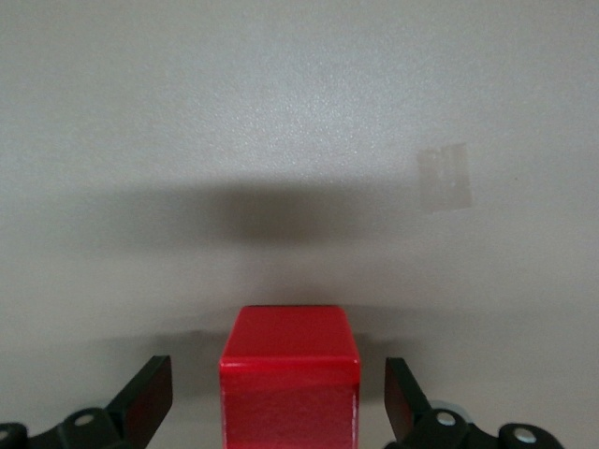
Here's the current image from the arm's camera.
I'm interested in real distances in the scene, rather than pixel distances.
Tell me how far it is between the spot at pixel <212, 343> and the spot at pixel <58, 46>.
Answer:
Roughly 5.7 inches in a straight line.
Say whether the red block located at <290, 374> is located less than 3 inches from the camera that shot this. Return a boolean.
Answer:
false
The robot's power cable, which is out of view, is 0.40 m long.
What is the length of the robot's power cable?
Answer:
0.40 m
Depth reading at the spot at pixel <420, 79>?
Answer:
Looks like 6.1 inches.
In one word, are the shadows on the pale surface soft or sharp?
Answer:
Soft
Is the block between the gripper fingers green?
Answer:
No, the block between the gripper fingers is red.
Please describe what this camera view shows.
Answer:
A glossy red block sits at the bottom centre of the view, with a black gripper finger on either side of it. Behind it is a plain greyish surface with soft dark shadows. A small, faint patch that looks like tape is on the surface towards the right.
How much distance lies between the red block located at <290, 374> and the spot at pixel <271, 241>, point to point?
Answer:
Looks like 2.4 inches.
